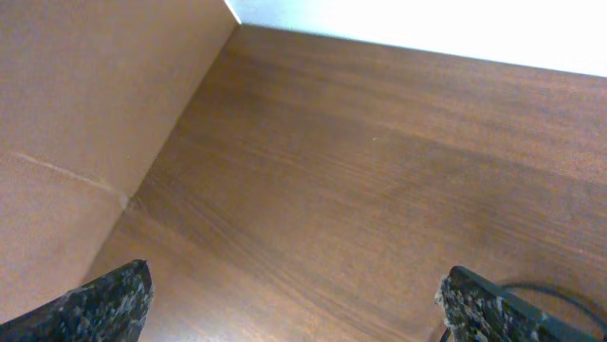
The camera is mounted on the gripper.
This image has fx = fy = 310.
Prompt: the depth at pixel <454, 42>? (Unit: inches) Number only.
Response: 18.0

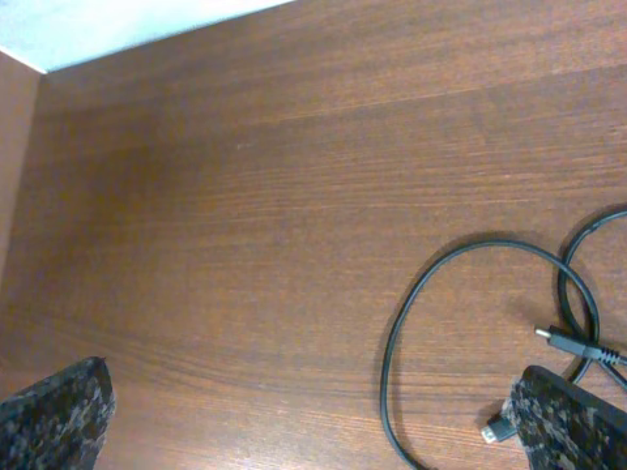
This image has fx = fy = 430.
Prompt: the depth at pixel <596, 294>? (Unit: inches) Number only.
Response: 11.8

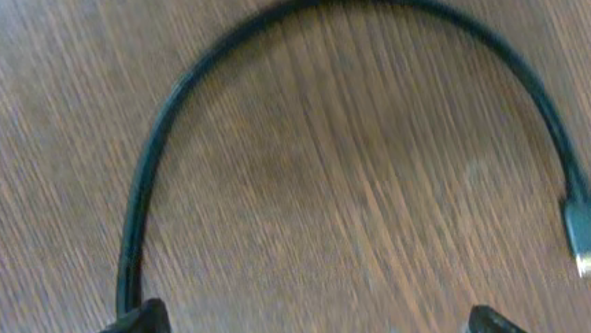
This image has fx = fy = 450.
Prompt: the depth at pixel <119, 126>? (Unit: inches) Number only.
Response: 6.0

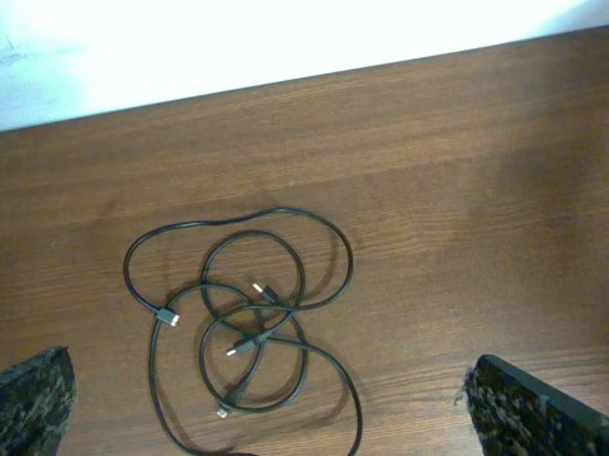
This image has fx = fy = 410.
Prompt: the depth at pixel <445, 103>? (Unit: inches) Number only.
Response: 21.2

